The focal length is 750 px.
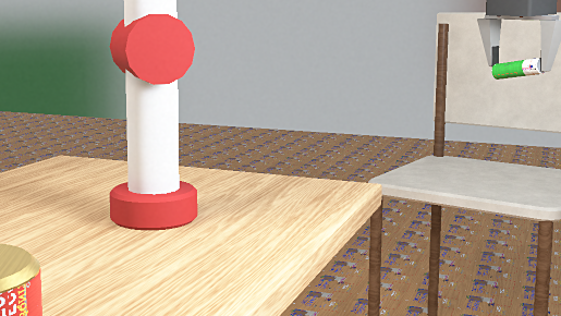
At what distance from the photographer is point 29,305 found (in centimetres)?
34.9

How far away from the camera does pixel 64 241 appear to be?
2.452 feet

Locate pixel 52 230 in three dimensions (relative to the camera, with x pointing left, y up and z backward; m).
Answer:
(0.239, -0.076, -0.783)

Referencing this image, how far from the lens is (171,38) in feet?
2.50

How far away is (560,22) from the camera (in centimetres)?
93.8

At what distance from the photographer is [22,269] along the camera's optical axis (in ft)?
1.14

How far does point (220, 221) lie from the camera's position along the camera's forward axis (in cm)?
82.4

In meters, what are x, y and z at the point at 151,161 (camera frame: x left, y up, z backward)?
(0.136, -0.004, -0.790)

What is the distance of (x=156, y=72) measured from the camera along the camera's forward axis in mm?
761

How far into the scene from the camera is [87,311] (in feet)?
1.90

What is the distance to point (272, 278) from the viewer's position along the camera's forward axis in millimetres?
656
